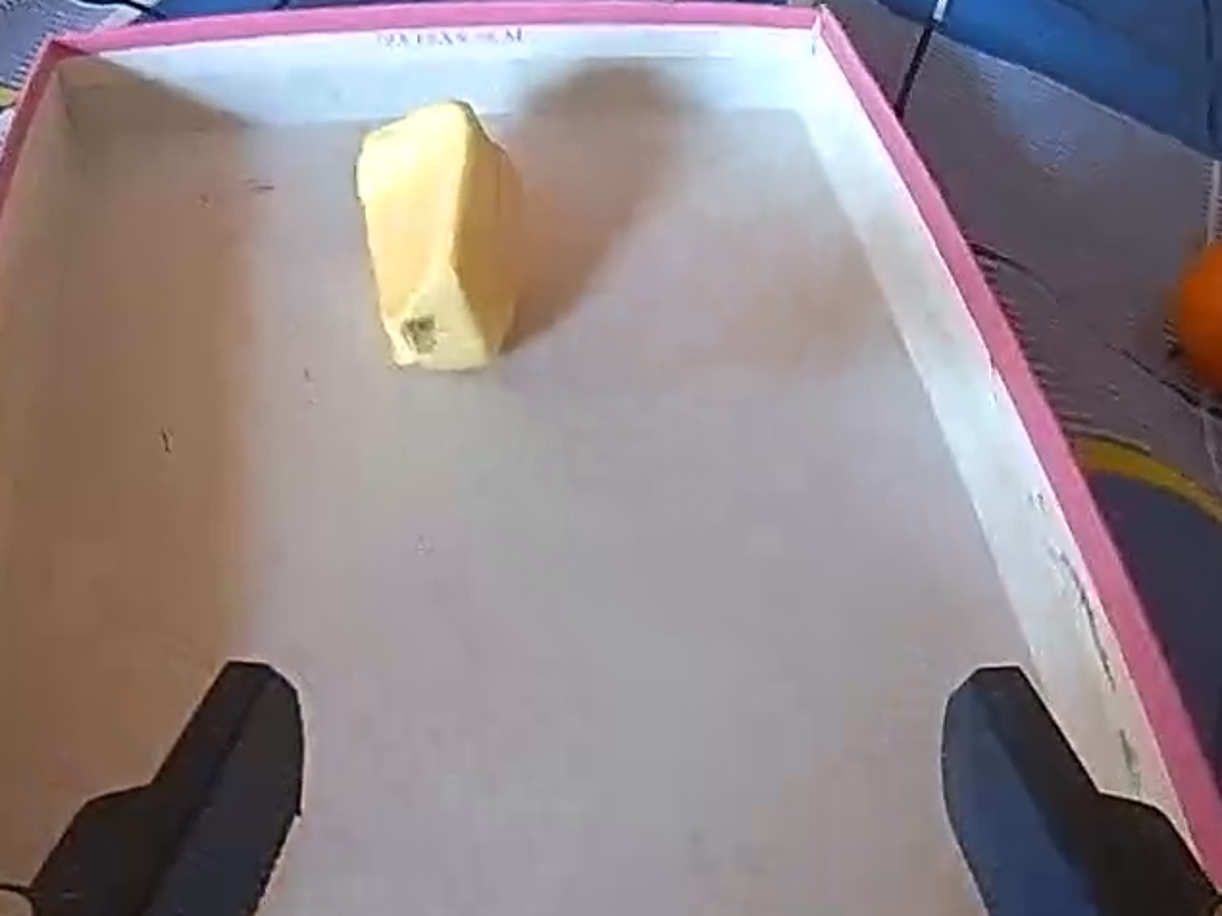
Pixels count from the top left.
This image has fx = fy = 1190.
The breadth of the yellow fruit slice at pixel (439, 195) is about 28 millimeters.
Lengthwise, the yellow fruit slice at pixel (439, 195) comes in at around 51 millimeters.
